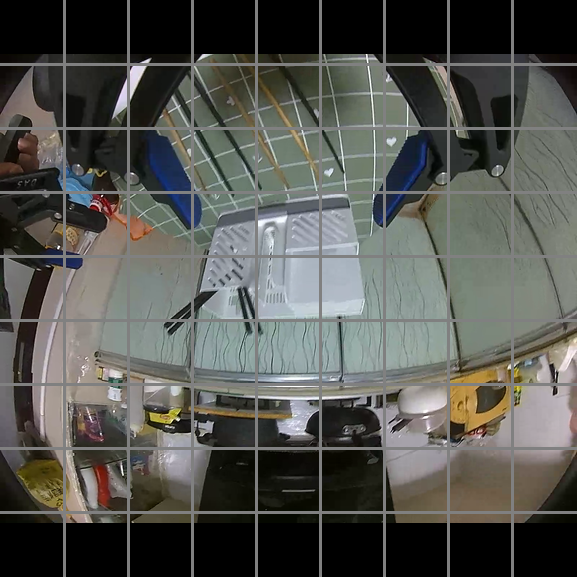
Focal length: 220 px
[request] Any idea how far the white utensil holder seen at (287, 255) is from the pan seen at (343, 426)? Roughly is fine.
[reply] 0.69m.
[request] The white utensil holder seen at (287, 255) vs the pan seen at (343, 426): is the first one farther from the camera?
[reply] No.
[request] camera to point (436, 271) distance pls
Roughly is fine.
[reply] 0.73m.
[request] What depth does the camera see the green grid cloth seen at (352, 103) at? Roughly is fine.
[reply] 0.20m.
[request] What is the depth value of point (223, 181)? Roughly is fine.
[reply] 0.32m.
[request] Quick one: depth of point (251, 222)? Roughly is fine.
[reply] 0.36m.
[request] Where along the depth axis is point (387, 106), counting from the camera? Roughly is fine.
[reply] 0.19m.
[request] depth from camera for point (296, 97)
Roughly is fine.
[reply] 0.20m.
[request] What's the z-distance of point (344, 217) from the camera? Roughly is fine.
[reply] 0.32m.
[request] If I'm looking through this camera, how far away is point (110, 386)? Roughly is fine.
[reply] 0.57m.
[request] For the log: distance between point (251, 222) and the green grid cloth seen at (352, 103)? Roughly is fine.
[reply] 0.24m.
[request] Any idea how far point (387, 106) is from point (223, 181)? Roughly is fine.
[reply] 0.27m.
